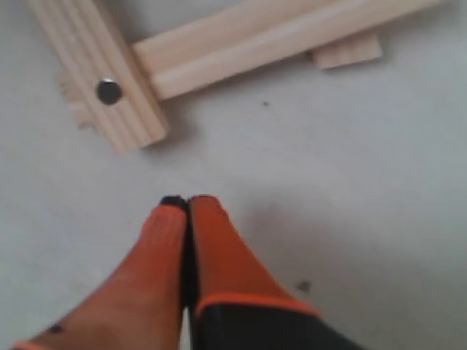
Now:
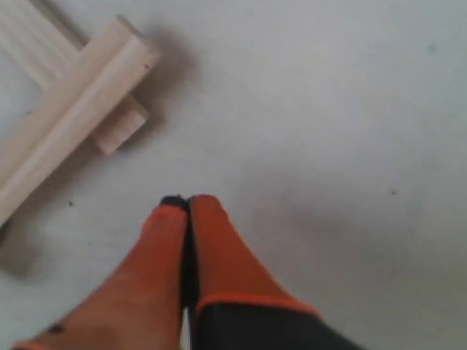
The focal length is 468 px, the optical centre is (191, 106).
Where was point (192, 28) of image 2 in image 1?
out of view
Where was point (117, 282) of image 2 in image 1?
on the gripper
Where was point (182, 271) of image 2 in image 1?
on the gripper
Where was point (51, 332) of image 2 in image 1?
on the gripper
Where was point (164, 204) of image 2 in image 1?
on the gripper
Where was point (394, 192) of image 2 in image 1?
out of view
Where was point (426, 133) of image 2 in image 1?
out of view
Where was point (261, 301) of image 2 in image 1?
on the gripper
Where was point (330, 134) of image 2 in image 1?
out of view
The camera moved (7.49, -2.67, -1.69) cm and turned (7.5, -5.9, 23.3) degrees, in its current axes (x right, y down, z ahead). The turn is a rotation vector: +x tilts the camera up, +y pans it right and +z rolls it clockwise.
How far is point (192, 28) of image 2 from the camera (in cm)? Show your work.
In image 1: out of view, so can't triangulate
Depth ≈ 14.8 cm
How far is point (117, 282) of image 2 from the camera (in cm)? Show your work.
In image 1: it moves with the camera, so can't triangulate
Depth ≈ 7.8 cm
